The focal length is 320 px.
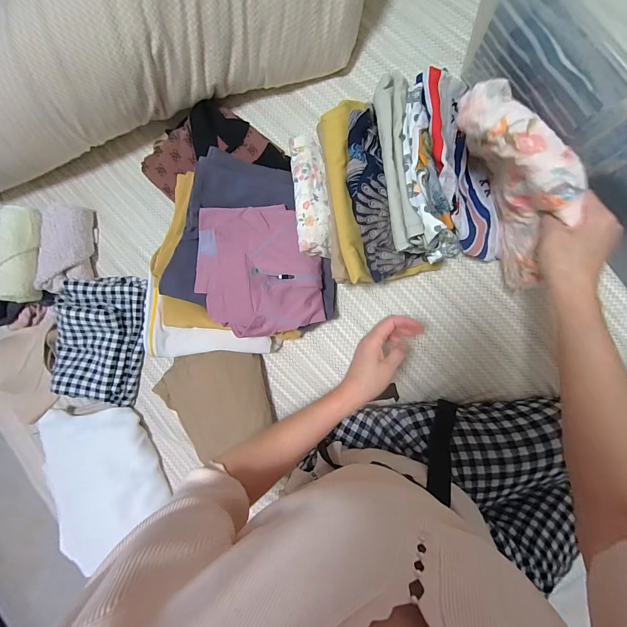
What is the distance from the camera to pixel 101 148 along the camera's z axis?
0.654 metres

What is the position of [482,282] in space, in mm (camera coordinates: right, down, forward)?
(284, -53, 533)

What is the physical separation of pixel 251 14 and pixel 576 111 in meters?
0.456

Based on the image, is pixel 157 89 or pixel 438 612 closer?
pixel 438 612

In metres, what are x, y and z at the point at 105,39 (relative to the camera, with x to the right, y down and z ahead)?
(-0.284, -0.374, 0.439)

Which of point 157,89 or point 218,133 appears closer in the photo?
point 157,89

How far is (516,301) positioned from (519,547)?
37.7cm

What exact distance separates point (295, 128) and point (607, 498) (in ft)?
2.190

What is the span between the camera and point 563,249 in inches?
13.48

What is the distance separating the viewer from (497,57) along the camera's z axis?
43.1cm

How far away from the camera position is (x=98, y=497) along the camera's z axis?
1.889 ft

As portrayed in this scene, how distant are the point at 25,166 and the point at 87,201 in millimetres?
107

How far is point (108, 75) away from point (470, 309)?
66.5 centimetres

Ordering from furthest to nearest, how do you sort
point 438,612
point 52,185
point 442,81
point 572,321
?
point 52,185 → point 442,81 → point 572,321 → point 438,612

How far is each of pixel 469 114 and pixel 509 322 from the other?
331mm

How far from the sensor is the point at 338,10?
47.9cm

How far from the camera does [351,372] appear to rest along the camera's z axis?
42.1 cm

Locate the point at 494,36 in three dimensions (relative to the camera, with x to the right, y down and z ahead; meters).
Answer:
(0.241, -0.368, 0.418)

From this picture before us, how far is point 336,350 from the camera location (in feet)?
1.895

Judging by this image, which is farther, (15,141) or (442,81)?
(15,141)

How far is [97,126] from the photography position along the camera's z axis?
53.6 centimetres

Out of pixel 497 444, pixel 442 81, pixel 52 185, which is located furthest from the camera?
pixel 52 185

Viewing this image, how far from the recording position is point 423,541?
25.5cm
